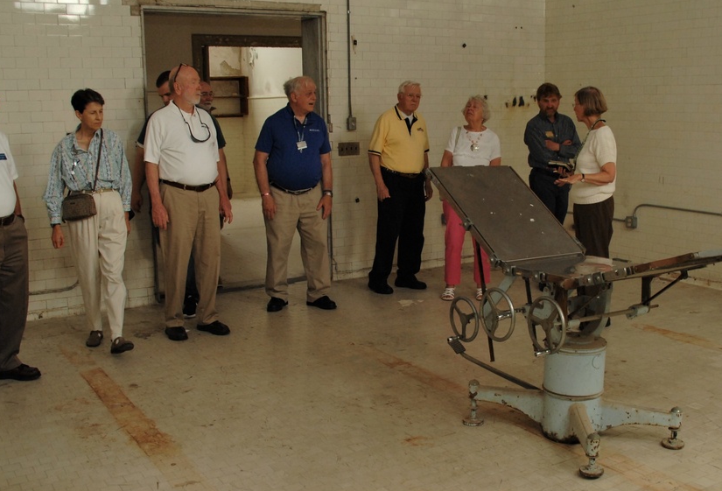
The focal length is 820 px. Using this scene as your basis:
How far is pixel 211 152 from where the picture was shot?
5.26m

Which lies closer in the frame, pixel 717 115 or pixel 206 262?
pixel 206 262

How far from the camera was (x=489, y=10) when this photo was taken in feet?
24.4

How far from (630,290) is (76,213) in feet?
14.0

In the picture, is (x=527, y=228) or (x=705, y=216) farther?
(x=705, y=216)

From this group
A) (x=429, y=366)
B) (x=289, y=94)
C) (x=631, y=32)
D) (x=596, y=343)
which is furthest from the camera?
(x=631, y=32)

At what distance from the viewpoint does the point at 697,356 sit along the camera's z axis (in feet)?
16.0

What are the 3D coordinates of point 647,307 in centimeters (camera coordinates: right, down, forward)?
(126, 27, 359)

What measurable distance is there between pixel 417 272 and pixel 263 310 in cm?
147

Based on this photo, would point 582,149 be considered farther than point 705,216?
No

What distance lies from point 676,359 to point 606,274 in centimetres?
184

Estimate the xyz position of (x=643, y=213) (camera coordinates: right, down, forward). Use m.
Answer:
(2.43, -0.28, 7.03)

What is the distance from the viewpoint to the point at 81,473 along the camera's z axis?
3449mm

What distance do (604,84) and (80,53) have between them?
4.41m

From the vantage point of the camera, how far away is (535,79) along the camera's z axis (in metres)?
7.85

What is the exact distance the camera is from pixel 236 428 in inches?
154

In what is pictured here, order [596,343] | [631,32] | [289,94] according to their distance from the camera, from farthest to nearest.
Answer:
[631,32] > [289,94] > [596,343]

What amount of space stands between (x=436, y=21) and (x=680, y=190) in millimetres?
2510

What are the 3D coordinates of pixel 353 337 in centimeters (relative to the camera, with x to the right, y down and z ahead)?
(-5, 60, 532)

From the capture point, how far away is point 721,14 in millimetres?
6292

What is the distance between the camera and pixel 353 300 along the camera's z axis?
628 centimetres

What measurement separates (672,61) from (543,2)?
5.31 feet

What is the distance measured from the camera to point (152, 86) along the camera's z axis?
37.1 feet
